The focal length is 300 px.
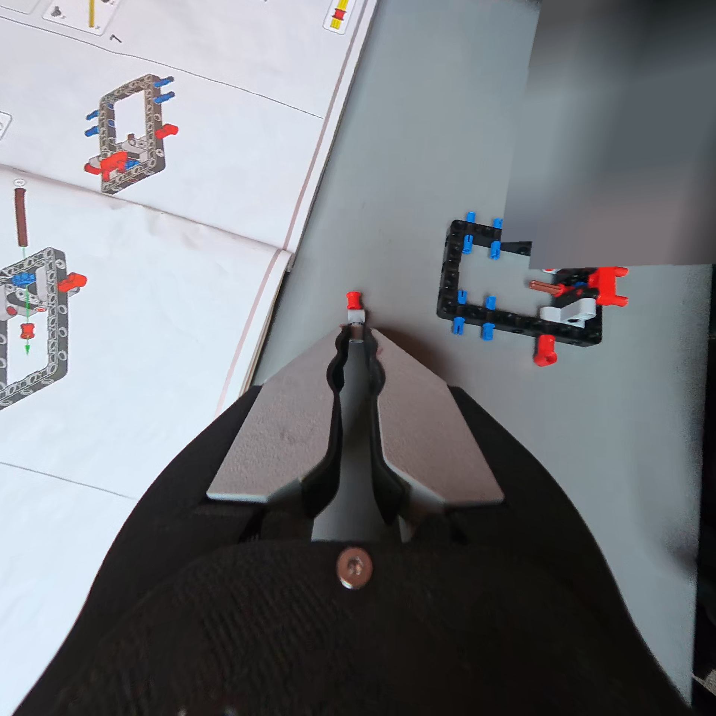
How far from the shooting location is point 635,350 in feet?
0.57

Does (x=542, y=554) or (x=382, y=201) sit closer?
(x=542, y=554)

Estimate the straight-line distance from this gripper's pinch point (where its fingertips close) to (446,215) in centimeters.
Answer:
8.9

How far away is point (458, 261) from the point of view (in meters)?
0.16

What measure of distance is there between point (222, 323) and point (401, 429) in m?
0.10

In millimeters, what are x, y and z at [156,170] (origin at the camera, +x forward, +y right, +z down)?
(153, -102, -95)

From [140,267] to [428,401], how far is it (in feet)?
0.47

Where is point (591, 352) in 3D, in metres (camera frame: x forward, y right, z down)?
(0.169, 0.131, -0.003)

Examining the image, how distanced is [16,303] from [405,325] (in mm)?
177

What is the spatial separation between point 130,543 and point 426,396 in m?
0.08

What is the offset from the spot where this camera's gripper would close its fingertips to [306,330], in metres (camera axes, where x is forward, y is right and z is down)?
(0.001, -0.026, 0.001)

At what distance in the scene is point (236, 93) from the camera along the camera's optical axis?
6.59 inches

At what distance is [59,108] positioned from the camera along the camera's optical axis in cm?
15.3

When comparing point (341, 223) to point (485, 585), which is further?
point (341, 223)

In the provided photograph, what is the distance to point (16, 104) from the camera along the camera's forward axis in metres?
0.15

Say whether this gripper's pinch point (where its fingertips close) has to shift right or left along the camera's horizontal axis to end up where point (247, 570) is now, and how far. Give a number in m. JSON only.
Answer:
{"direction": "left", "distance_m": 0.018}

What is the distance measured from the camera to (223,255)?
144 millimetres

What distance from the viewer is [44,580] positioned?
119mm

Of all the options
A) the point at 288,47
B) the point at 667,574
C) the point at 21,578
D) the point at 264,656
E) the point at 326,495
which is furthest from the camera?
the point at 288,47

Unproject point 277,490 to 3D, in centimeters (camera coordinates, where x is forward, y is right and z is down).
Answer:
(6.5, -1.8, 2.9)

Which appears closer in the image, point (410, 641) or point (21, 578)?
point (410, 641)

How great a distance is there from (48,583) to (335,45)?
1.004 ft

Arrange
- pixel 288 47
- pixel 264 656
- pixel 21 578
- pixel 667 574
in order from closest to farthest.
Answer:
pixel 264 656 → pixel 21 578 → pixel 667 574 → pixel 288 47

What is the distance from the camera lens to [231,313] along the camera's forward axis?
139 mm

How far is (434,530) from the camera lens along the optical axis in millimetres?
58

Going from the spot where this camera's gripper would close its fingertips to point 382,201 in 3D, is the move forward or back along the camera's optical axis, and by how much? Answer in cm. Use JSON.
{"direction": "forward", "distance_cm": 1.9}

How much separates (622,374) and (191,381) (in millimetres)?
226
